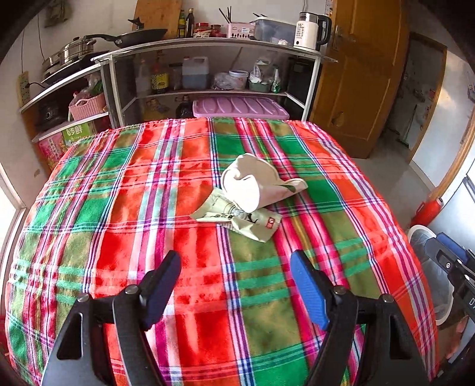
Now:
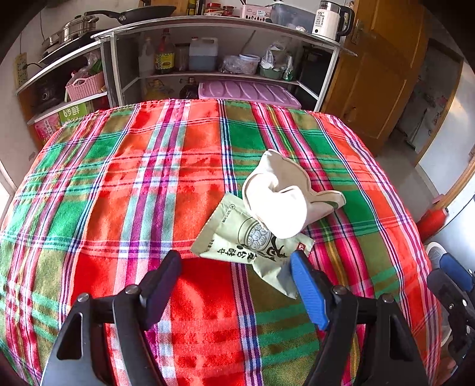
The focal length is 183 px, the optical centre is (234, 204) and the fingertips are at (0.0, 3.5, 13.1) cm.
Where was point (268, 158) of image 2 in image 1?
[238, 159]
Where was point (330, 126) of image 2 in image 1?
[304, 131]
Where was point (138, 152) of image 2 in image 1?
[147, 161]
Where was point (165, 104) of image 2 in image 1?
[164, 124]
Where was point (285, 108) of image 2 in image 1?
[265, 120]
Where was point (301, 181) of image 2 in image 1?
[269, 174]
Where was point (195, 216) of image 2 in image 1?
[192, 200]
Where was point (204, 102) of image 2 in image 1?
[196, 120]
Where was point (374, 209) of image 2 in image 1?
[339, 193]
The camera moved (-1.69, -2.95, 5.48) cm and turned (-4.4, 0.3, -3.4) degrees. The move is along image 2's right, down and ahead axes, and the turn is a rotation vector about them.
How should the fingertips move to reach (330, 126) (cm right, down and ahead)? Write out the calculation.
Same point in image 1: (304, 131)
Lens distortion: too large to triangulate
Depth: about 26.0 cm
Right of the camera: about 16.4 cm
Down from the camera: about -13.3 cm
From the fingertips = (right, down, depth) - fingertips = (16.4, -13.3, 26.0) - (0.0, 3.5, 13.1) = (16.4, -16.8, 12.9) cm
If I closed now, would that point be between the fingertips? no
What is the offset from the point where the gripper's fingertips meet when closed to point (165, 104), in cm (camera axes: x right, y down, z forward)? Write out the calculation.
Same point in image 1: (164, 124)
Lens distortion: too large to triangulate
Depth: about 23.6 cm
Right of the camera: about -10.7 cm
Down from the camera: about -15.3 cm
From the fingertips = (right, down, depth) - fingertips = (-10.7, -15.3, 23.6) - (0.0, 3.5, 13.1) = (-10.7, -18.8, 10.5) cm
If I closed now, would that point be between the fingertips? no
